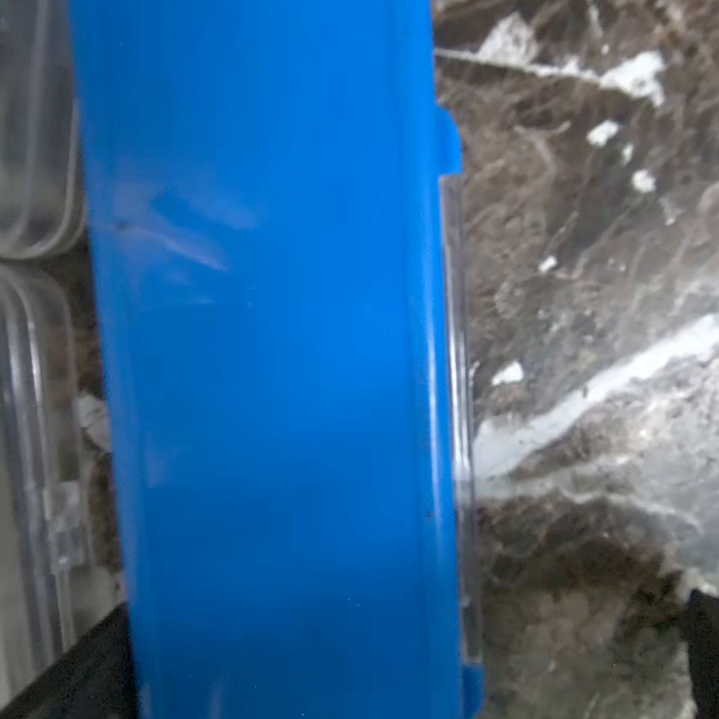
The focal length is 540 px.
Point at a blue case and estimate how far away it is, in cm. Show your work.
Location: (270, 138)
Edges: (102, 345), (448, 313)
Apparent span = sqrt((448 - 102)^2 + (345 - 313)^2) = 347 px
Actual span: about 4.7 cm
Depth = focal length * actual span / apparent span = 540 * 4.7 / 347 = 7.3 cm
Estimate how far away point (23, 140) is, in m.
0.083
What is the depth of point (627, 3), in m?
0.091
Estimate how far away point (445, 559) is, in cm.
7.8
